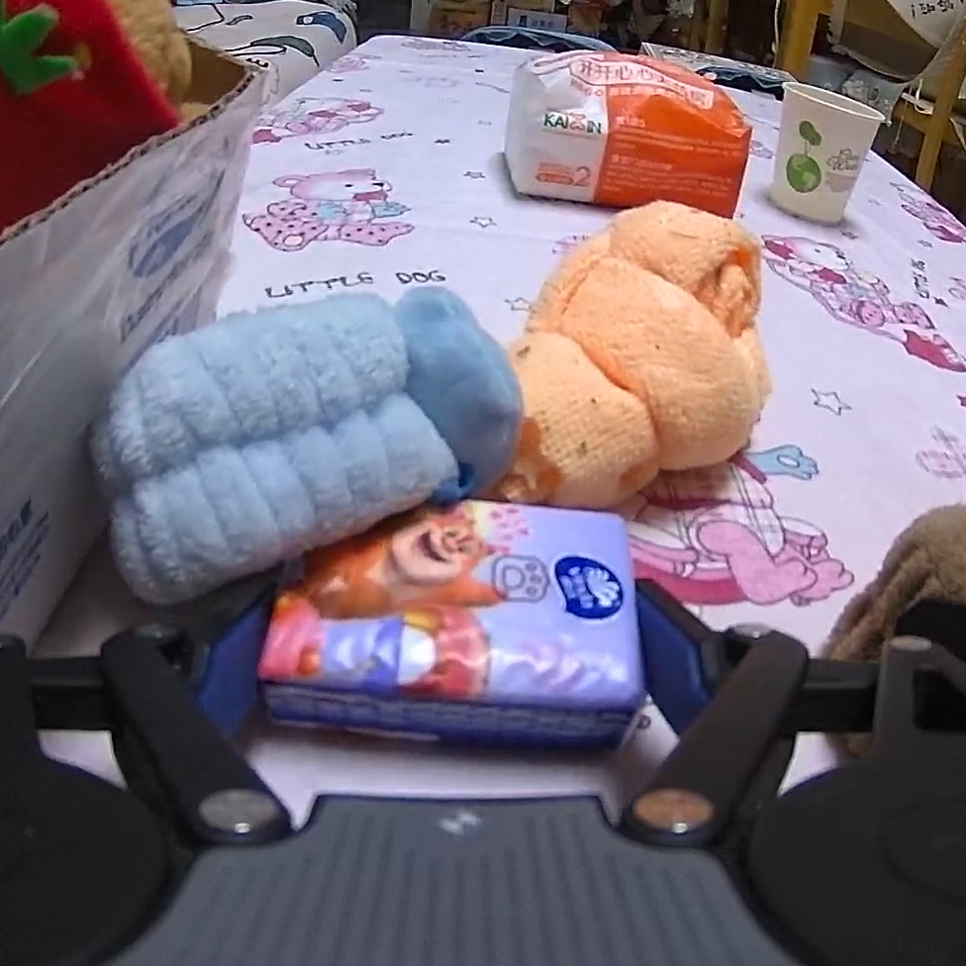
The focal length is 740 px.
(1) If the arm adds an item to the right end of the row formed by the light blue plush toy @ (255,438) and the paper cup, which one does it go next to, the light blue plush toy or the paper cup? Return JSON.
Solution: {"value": "the paper cup"}
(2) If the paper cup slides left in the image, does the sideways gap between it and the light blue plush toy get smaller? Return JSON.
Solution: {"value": "yes"}
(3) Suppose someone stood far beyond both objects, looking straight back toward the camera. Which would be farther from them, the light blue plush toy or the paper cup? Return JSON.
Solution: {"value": "the light blue plush toy"}
